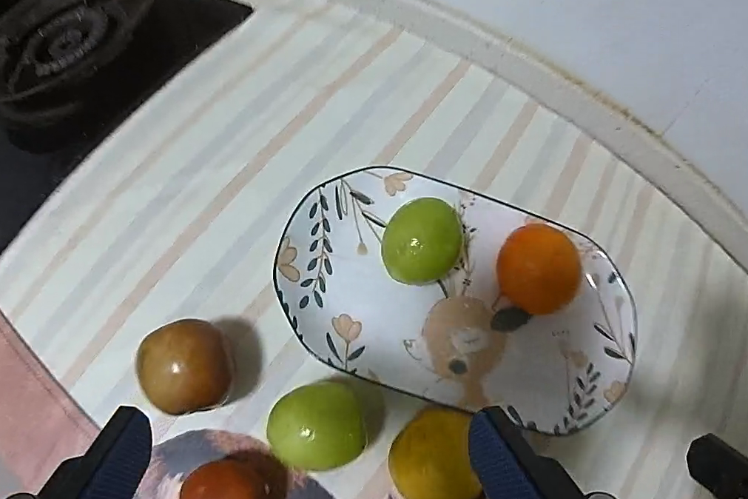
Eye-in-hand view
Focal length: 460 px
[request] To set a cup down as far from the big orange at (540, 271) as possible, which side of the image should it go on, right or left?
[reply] left
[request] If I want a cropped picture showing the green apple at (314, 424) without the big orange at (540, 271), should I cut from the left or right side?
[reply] right
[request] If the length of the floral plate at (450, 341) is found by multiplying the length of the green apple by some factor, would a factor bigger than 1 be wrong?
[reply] no
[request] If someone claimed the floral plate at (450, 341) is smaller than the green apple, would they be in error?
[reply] yes
